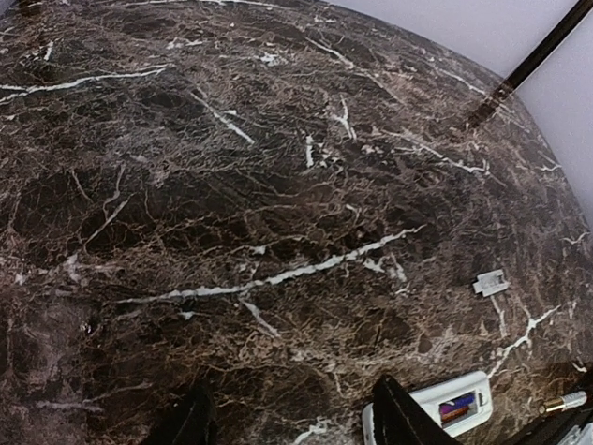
lens-to-pixel x=466, y=185 distance: 37.1 centimetres.
camera depth of pixel x=87, y=225: 19.8 centimetres.
pixel x=63, y=149 camera range: 21.4 centimetres.
